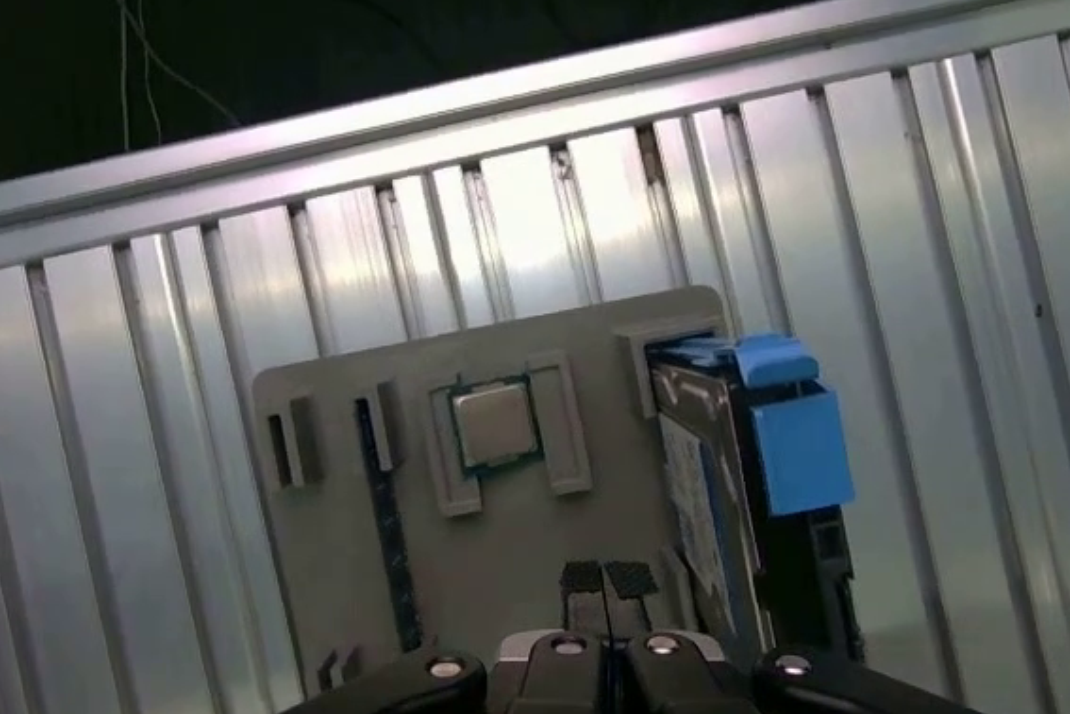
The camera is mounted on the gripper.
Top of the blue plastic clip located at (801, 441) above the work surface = 16.5 centimeters
